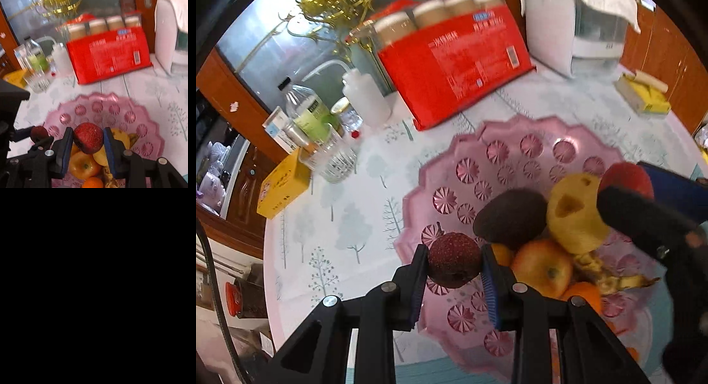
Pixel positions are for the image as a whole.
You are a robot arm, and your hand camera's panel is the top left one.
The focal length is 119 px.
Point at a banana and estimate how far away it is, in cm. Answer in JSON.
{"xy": [121, 136], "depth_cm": 18.7}
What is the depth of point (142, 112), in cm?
23.5
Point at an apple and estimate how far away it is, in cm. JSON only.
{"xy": [84, 166], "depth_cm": 20.0}
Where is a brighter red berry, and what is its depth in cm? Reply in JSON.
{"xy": [88, 137], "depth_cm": 10.8}
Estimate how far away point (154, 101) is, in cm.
31.8
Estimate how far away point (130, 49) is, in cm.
35.2
